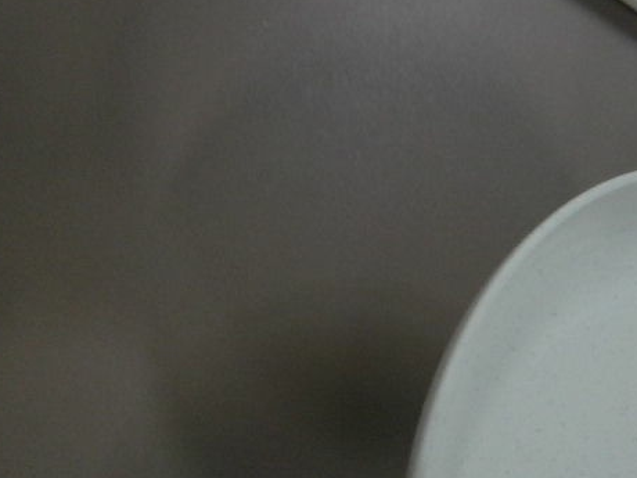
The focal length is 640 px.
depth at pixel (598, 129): 308 mm
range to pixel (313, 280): 247 mm
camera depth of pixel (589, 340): 188 mm
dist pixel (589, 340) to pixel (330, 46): 146 mm
